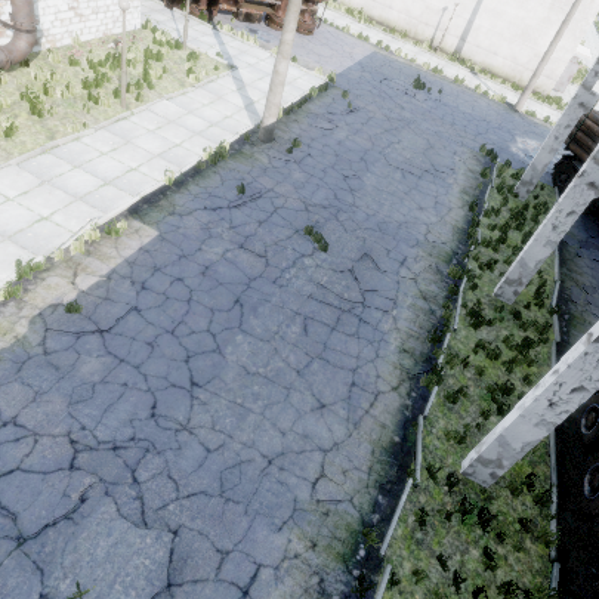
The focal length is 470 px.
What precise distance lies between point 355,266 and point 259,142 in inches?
254

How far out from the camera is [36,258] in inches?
436

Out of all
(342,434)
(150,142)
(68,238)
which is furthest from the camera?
(150,142)

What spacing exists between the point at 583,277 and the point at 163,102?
633 inches

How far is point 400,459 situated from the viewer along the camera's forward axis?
9.76 metres

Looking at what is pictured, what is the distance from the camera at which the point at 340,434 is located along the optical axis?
9.85 m

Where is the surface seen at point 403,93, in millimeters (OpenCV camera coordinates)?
(5449, -10843, 23317)

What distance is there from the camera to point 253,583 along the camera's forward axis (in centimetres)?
793

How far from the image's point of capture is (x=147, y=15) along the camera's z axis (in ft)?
71.6

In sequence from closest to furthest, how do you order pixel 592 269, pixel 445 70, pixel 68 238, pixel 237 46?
1. pixel 68 238
2. pixel 592 269
3. pixel 237 46
4. pixel 445 70

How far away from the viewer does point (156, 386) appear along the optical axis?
9.68 metres

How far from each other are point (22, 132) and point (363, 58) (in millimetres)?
18684

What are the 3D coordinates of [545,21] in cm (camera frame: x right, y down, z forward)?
(1569, -1778, 2681)

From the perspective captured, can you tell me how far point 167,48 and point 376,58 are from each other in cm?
1265

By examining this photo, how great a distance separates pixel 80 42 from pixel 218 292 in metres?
13.0

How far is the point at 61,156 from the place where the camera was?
13.6 meters

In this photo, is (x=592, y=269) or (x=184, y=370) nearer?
(x=184, y=370)

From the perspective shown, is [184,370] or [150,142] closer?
[184,370]

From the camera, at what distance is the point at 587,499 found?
9.59 m

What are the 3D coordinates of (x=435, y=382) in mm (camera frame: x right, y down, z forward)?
(3162, 1855, 10902)

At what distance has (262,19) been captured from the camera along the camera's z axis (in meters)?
25.6

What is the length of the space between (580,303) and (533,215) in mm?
4707

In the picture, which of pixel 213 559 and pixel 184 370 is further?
pixel 184 370
